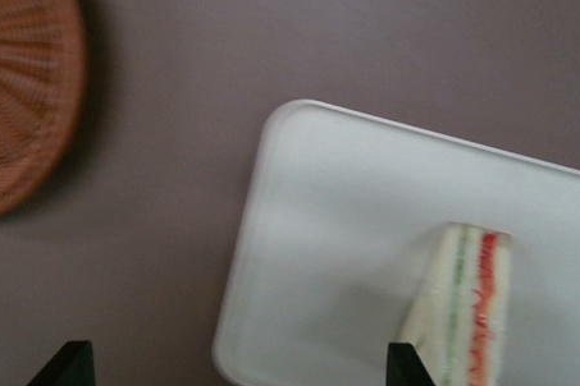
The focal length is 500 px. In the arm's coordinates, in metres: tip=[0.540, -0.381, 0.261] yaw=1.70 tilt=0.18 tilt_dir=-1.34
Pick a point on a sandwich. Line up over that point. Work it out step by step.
Sandwich: at (464, 304)
Going straight down, the gripper lands at: (319, 196)
Offset right in the image ≈ 0.108 m
Offset up in the image ≈ -0.066 m
Image right, in the arm's axes = (cos(yaw), sin(yaw)) = (cos(1.70), sin(1.70)) = (-0.129, 0.992)
Image up, in the arm's axes = (-sin(yaw), cos(yaw)) = (-0.992, -0.129)
Move = offset right × image right + offset up × image up = 0.108 × (-0.129, 0.992) + (-0.066) × (-0.992, -0.129) = (0.052, 0.116) m
Target = tip + move = (0.540, -0.381) + (0.052, 0.116) = (0.592, -0.265) m
Length of the move = √(0.052² + 0.116²) = 0.127 m
Lined up to begin with (within 0.02 m)? 0.127 ≥ 0.02, so no
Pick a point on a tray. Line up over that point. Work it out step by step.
Tray: at (342, 208)
Going straight down, the gripper lands at: (319, 196)
Offset right in the image ≈ 0.019 m
Offset up in the image ≈ -0.011 m
Image right, in the arm's axes = (cos(yaw), sin(yaw)) = (cos(1.70), sin(1.70)) = (-0.129, 0.992)
Image up, in the arm's axes = (-sin(yaw), cos(yaw)) = (-0.992, -0.129)
Move = offset right × image right + offset up × image up = 0.019 × (-0.129, 0.992) + (-0.011) × (-0.992, -0.129) = (0.008, 0.020) m
Target = tip + move = (0.540, -0.381) + (0.008, 0.020) = (0.548, -0.361) m
Length of the move = √(0.008² + 0.020²) = 0.022 m
Lined up to begin with (within 0.02 m)? 0.022 ≥ 0.02, so no
